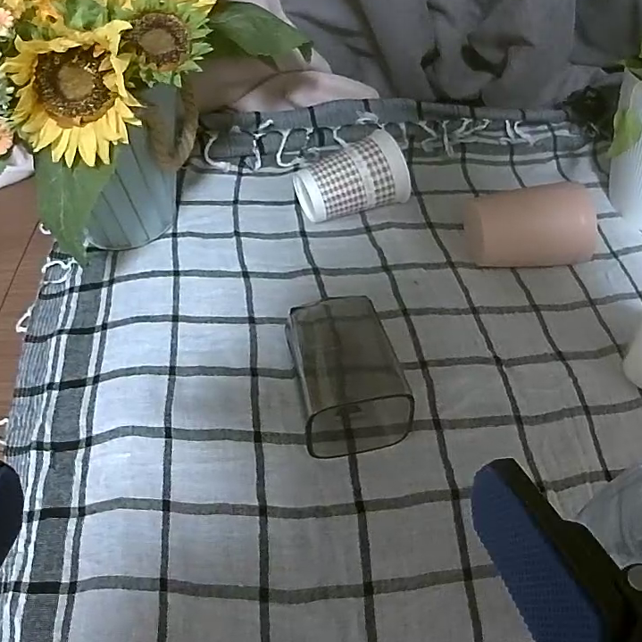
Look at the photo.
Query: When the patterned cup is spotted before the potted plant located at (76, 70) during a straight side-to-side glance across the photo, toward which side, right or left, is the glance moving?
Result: left
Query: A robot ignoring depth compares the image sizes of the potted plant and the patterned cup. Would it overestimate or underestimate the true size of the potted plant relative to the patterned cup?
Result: overestimate
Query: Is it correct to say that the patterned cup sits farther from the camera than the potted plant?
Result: yes
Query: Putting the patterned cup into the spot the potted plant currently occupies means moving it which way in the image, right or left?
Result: left
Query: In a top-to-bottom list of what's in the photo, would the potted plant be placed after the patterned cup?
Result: no
